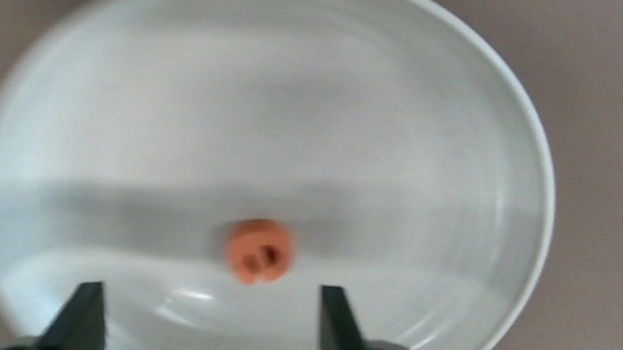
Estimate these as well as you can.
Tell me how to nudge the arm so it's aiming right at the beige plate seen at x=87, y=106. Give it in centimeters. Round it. left by 4 centimeters; up by 6 centimeters
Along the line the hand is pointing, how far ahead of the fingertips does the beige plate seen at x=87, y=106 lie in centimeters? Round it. about 2 centimeters
